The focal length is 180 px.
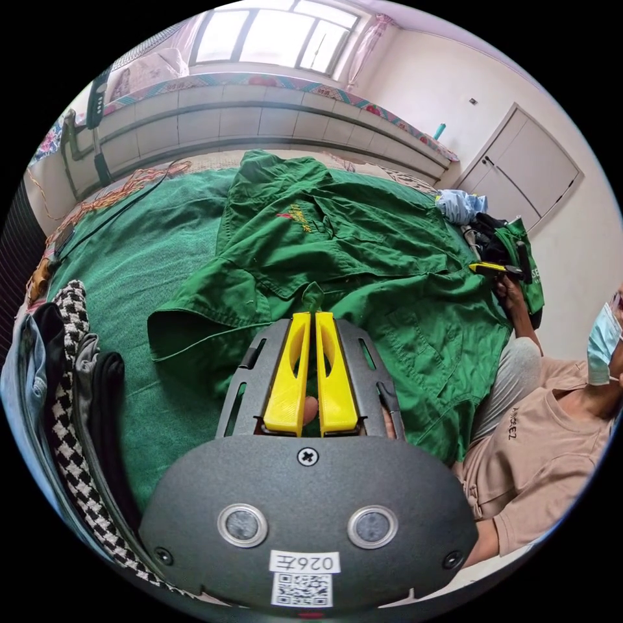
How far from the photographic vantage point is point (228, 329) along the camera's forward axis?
0.24 metres

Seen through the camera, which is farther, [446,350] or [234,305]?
[446,350]

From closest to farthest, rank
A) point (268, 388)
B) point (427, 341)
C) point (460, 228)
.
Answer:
point (268, 388)
point (427, 341)
point (460, 228)

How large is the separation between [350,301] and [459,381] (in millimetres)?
302

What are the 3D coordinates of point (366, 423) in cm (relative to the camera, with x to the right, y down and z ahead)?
(2.0, 4.0, 6.0)

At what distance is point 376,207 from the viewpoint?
1.633ft

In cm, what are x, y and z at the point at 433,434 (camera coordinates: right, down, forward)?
(20.2, 19.7, 22.8)

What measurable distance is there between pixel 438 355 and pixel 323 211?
15.99 inches

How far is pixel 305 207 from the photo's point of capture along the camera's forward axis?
39.1 centimetres

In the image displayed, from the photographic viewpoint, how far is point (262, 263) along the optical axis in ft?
0.97

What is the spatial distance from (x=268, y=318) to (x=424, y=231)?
598 mm

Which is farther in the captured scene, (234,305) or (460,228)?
(460,228)

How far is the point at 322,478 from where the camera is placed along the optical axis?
0.132ft

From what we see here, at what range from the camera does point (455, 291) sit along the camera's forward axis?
0.45 metres

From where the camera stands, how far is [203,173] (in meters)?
0.39

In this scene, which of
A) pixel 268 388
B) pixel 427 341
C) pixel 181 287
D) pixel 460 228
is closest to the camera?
pixel 268 388

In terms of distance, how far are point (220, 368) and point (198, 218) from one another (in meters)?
0.35

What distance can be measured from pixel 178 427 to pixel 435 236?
0.85 m

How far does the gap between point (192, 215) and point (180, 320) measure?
0.28 metres

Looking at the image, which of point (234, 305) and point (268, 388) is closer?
point (268, 388)

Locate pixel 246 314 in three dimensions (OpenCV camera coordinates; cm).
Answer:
(-9.5, -0.4, 25.3)

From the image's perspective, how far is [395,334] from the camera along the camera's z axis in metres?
0.31

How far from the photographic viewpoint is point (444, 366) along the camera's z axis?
0.30m
